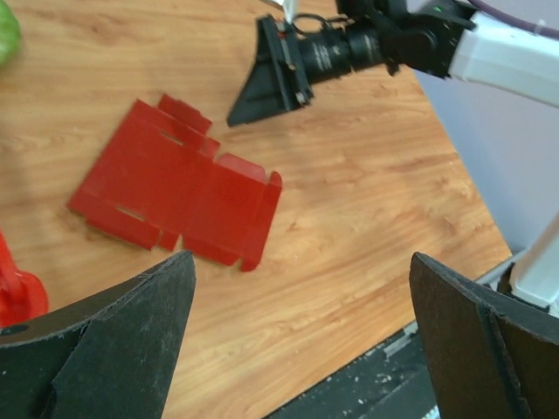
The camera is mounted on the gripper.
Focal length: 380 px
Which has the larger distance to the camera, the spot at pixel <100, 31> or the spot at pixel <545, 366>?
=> the spot at pixel <100, 31>
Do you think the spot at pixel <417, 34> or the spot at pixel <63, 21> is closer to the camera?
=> the spot at pixel <417, 34>
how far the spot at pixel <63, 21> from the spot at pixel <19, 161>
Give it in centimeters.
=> approximately 21.6 centimetres
